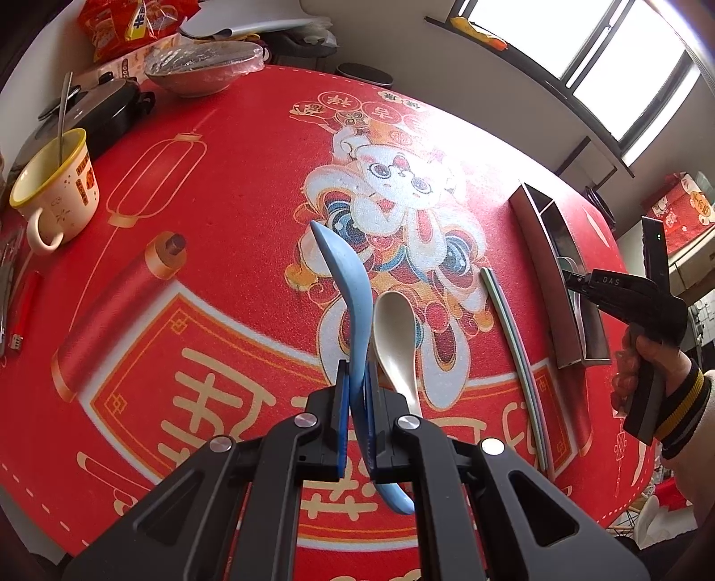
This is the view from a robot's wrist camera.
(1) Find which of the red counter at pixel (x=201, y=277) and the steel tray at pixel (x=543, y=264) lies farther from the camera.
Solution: The steel tray.
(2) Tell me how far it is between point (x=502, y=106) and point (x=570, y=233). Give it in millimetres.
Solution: About 1072 millimetres.
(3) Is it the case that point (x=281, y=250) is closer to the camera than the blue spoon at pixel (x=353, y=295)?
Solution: Nope.
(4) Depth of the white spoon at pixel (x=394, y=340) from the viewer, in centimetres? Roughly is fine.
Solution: About 20 centimetres.
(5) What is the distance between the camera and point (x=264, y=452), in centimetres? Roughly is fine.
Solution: About 6 centimetres.
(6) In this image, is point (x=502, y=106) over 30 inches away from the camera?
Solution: Yep.
